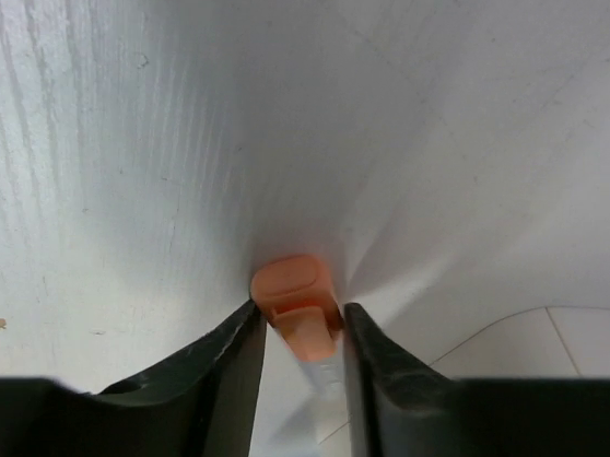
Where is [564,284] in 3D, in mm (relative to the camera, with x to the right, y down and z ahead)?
(107, 23, 174)

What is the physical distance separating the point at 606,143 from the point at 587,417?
9.9 cm

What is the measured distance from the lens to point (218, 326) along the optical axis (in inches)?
4.56

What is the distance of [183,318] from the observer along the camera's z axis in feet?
0.338

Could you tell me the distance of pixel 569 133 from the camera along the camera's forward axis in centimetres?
10.0

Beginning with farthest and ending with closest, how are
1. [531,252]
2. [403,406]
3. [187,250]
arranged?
[531,252] > [187,250] > [403,406]

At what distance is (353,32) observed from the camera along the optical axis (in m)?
0.073

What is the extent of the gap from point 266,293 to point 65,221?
5.5cm

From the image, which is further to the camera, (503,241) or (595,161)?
(503,241)

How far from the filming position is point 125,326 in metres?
0.152

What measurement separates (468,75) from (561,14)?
18 mm

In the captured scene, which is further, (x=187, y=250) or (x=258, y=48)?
(x=187, y=250)

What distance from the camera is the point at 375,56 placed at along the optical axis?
7.7 cm

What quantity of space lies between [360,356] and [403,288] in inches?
2.22

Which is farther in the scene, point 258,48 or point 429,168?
point 429,168

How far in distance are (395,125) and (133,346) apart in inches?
2.77

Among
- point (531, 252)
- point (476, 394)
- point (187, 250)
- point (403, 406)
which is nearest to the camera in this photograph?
point (476, 394)

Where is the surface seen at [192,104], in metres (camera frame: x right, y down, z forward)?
(-0.021, -0.023, 0.080)

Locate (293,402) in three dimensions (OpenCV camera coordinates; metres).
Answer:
(-0.007, 0.109, 0.266)

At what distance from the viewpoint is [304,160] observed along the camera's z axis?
96 millimetres

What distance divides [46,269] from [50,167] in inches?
1.65

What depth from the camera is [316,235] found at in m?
0.121

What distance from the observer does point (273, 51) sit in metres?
0.074
